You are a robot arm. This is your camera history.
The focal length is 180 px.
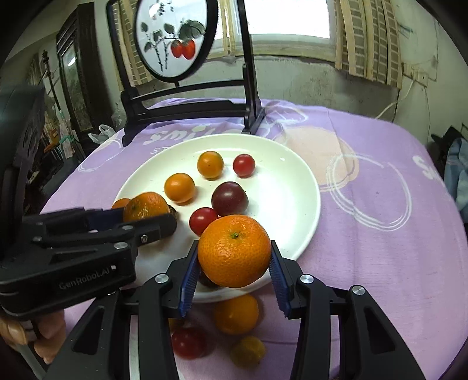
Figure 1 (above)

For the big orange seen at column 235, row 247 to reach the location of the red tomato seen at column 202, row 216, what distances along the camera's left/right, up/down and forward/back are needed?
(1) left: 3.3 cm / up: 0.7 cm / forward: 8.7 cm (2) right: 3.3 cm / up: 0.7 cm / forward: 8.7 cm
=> (1)
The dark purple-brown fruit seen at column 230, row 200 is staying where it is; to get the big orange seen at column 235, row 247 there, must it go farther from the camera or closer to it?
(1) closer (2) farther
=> (2)
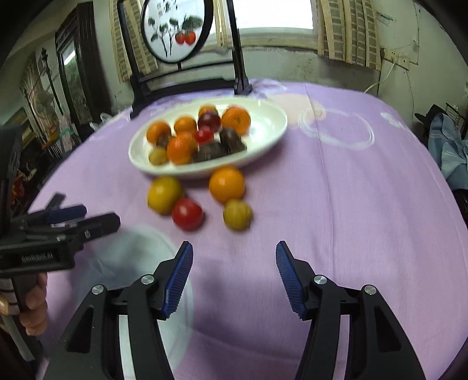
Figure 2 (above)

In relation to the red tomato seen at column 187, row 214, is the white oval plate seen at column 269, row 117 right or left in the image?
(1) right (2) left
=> (1)
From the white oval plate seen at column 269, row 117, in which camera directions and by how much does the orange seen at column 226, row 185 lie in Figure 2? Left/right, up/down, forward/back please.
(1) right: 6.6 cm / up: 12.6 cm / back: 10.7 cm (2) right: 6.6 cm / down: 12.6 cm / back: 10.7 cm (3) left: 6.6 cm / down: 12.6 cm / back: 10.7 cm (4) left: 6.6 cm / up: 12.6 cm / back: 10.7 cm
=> (3)
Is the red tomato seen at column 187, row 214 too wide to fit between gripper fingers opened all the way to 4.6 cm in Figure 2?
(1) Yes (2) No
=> (2)
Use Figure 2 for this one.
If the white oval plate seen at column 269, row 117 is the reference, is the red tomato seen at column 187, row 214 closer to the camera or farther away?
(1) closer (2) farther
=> (1)
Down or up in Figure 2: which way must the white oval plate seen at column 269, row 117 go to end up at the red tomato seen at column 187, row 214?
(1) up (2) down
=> (2)
